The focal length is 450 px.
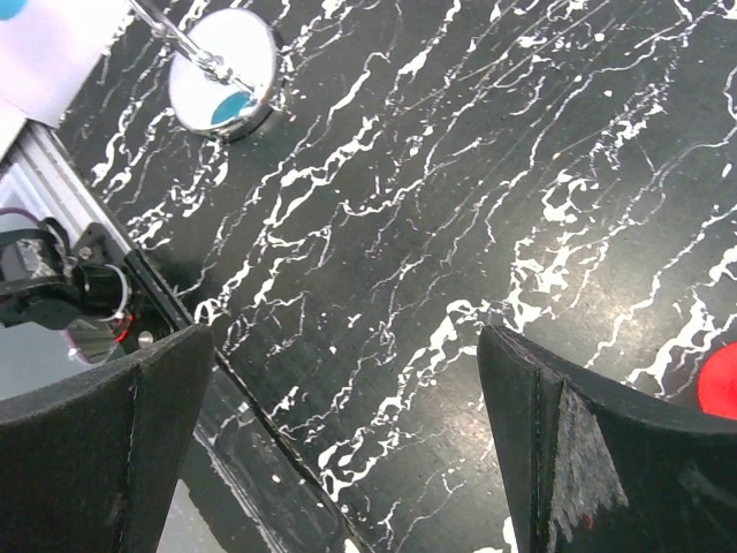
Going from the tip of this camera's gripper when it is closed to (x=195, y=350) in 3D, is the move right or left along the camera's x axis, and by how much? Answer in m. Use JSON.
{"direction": "left", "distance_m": 0.042}

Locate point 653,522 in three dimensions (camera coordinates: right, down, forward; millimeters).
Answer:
(42, 36, 66)

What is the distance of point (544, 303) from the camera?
357mm

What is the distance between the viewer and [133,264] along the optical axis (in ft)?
1.73

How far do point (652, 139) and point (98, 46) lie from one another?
0.65m

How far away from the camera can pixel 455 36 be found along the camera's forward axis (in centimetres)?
40.6

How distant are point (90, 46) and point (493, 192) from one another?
0.57 meters

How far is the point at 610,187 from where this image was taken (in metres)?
0.35

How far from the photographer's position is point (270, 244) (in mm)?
459

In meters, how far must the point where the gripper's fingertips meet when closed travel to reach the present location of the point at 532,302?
0.25

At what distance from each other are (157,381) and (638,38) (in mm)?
415

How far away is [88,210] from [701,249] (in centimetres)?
65.2

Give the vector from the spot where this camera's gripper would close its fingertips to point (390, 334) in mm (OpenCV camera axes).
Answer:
(27, 31, 253)

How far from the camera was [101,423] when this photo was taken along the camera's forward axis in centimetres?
8.3

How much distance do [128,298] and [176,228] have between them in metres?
0.10

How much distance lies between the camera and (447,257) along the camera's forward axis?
39.0cm

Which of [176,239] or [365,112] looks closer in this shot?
[365,112]

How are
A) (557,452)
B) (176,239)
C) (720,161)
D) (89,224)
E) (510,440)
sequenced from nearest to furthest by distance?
(557,452) → (510,440) → (720,161) → (176,239) → (89,224)

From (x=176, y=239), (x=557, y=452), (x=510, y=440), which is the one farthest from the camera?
(x=176, y=239)

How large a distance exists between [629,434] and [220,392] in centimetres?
45.5

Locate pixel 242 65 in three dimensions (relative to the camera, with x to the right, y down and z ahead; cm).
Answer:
(-13.3, -22.6, 47.1)

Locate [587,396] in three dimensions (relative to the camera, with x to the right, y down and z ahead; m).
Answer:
(0.041, 0.022, 0.084)

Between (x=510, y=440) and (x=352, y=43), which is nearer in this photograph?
(x=510, y=440)

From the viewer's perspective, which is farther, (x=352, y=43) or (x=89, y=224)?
(x=89, y=224)

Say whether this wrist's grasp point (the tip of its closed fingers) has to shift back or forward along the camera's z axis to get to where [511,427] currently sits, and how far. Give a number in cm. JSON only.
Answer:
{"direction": "back", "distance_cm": 3.2}

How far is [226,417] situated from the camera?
18.19 inches

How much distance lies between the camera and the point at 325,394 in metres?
0.42
